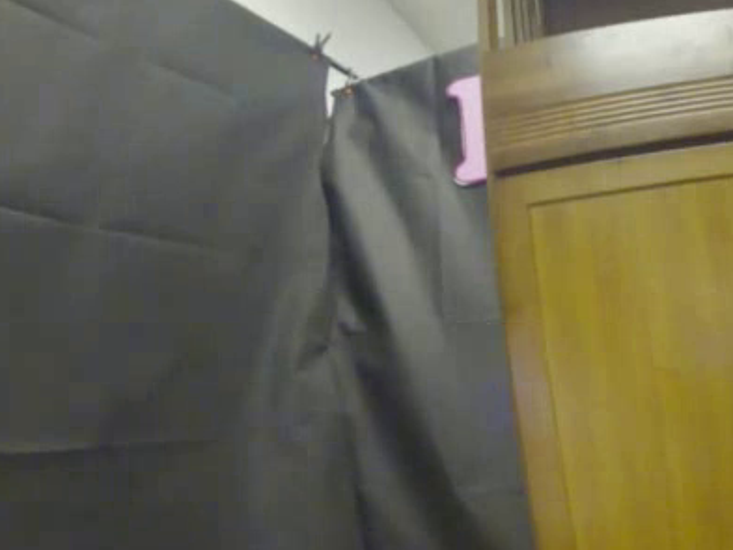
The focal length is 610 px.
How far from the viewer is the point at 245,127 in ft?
5.084

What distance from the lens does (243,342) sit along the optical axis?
4.484 ft

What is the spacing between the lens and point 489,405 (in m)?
1.424

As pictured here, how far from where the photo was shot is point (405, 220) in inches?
64.98

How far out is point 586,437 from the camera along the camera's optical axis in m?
0.496

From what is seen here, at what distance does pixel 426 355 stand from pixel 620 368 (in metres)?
1.043

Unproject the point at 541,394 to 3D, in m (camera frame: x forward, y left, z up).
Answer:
(0.522, -0.157, -0.126)

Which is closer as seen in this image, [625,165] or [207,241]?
[625,165]

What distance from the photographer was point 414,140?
1.722 m

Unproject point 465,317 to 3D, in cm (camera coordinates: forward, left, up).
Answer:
(151.0, -25.2, -12.5)

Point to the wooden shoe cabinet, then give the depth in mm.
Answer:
(719, 101), 472 mm

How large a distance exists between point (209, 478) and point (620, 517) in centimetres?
92.7

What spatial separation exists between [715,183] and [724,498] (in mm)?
336

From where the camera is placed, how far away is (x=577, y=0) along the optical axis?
102.4cm

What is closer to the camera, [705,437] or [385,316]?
[705,437]

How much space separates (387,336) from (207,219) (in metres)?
0.577

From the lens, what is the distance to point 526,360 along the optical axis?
1.746 ft

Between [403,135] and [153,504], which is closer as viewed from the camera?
[153,504]
